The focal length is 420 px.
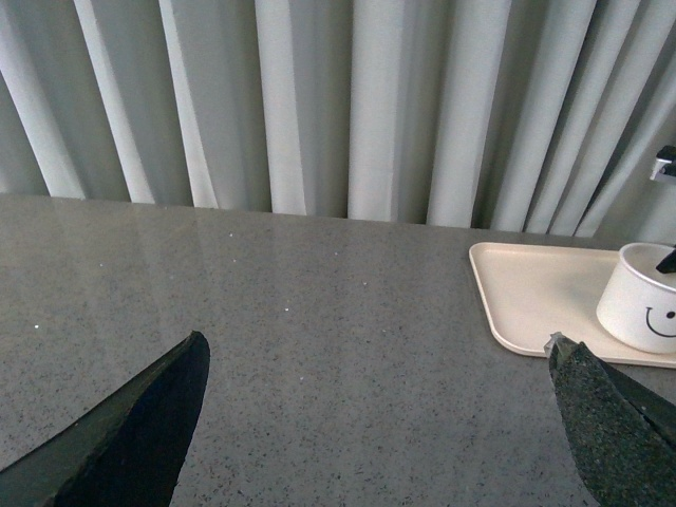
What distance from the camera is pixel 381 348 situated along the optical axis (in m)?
0.43

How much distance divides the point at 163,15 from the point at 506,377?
588 millimetres

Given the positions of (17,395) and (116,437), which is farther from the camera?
(17,395)

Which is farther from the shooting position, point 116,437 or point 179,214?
point 179,214

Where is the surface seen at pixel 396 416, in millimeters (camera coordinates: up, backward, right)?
(-135, -362, 51)

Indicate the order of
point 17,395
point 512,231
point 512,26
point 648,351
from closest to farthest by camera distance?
1. point 17,395
2. point 648,351
3. point 512,26
4. point 512,231

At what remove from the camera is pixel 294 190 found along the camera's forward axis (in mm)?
676

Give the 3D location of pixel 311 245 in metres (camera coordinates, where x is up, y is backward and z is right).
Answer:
(0.021, -0.616, -0.038)

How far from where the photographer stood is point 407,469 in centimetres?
32.1

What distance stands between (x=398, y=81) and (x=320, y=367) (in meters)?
0.39

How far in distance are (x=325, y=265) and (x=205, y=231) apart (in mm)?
210

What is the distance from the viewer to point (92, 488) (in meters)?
0.06

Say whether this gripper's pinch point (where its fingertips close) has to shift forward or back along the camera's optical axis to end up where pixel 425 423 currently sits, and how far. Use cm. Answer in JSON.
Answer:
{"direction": "forward", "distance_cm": 25.6}

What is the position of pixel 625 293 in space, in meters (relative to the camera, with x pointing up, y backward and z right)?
(-0.033, -0.421, 0.291)

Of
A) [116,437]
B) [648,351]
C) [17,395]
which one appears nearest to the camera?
[116,437]

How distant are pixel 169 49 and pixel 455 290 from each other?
0.49 m

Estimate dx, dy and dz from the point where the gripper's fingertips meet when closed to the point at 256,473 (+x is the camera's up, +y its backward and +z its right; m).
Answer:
(-0.140, -0.214, -0.070)

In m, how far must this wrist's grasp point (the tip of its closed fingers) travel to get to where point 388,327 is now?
0.37

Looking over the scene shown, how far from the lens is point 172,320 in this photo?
46.7 cm

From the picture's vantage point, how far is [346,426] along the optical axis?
0.35 metres

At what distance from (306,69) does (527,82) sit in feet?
0.97

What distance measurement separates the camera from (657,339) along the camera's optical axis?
41.3cm

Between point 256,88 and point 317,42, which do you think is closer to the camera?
point 317,42

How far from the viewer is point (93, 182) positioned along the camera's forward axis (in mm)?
752

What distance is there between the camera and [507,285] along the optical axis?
1.755 ft

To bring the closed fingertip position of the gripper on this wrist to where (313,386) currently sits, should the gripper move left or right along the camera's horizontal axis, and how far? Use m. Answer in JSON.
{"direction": "left", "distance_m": 0.031}

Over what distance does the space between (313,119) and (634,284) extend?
17.76 inches
